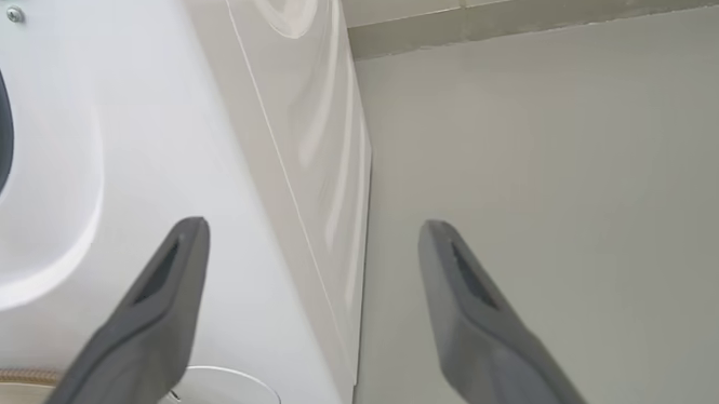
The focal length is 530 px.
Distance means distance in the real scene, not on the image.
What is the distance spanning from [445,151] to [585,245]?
23.4 centimetres

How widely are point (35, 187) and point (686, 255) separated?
0.595m

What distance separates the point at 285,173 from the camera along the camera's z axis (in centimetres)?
35.0

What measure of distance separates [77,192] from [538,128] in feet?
2.062

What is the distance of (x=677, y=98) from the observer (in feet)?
2.490

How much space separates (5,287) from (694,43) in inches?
37.87

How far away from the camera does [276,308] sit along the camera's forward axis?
366 millimetres

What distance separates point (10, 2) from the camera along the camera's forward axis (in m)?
0.240

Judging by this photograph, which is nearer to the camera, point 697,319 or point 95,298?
point 95,298

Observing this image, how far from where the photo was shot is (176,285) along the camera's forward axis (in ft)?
0.275

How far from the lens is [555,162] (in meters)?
0.715

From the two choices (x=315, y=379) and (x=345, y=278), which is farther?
(x=345, y=278)

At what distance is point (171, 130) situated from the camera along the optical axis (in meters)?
0.268

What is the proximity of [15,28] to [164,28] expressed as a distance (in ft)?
0.303

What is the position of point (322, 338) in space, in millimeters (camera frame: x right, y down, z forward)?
(-28, 101, 408)

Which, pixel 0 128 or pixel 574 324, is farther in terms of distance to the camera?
pixel 574 324

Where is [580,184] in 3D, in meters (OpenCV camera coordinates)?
(0.265, -0.023, 0.677)

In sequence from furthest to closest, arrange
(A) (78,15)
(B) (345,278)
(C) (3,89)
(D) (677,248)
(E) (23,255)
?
(D) (677,248) → (B) (345,278) → (E) (23,255) → (C) (3,89) → (A) (78,15)

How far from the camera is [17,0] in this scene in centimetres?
23.9

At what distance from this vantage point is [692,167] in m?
0.664

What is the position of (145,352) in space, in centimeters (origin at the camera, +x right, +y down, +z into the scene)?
(-3.0, 2.1, 7.3)

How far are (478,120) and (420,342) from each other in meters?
0.385

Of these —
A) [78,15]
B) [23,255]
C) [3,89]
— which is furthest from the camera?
[23,255]
